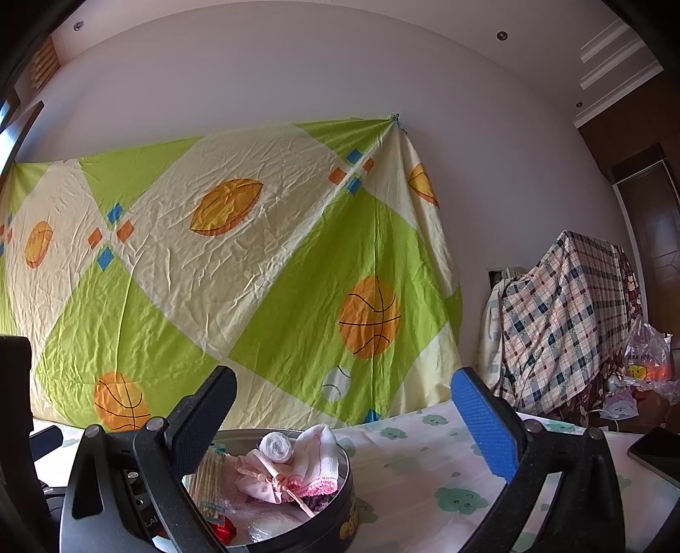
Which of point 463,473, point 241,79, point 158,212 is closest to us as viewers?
point 463,473

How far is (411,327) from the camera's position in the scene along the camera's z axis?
54.0 cm

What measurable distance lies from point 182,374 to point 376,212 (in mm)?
521

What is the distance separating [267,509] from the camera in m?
0.186

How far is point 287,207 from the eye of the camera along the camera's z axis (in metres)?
0.499

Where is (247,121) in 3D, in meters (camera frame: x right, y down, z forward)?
(-0.235, -0.420, 0.508)

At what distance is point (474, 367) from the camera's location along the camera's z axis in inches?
22.78

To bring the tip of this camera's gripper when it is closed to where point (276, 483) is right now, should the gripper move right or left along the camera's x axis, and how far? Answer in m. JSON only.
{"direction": "left", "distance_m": 0.065}

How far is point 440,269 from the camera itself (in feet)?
1.830

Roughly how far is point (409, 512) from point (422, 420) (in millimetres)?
278

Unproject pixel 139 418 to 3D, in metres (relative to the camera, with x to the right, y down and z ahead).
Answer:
(-0.405, 0.250, 0.356)

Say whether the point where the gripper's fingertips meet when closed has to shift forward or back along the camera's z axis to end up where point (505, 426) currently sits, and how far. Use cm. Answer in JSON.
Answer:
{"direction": "back", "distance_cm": 6.6}

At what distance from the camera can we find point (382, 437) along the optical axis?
1.345 ft

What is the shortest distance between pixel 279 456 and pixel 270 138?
605 millimetres

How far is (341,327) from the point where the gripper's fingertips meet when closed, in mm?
381

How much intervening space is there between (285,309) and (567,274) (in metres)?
0.688

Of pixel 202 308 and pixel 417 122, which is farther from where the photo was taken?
pixel 417 122

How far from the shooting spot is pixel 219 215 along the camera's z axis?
0.453 metres

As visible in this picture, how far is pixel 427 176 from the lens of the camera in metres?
0.598

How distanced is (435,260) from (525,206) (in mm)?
559

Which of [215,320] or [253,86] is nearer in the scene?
[215,320]

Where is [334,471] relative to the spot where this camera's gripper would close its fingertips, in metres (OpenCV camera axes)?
(-0.009, 0.140, 0.086)

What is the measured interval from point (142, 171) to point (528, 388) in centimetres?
102.4

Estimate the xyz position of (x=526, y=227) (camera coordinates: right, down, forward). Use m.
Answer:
(0.654, -0.234, 0.743)

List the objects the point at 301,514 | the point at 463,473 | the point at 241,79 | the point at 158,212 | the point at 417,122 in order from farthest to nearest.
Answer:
the point at 417,122
the point at 241,79
the point at 158,212
the point at 463,473
the point at 301,514

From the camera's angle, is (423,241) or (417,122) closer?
(423,241)

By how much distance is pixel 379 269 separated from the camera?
54.0 cm
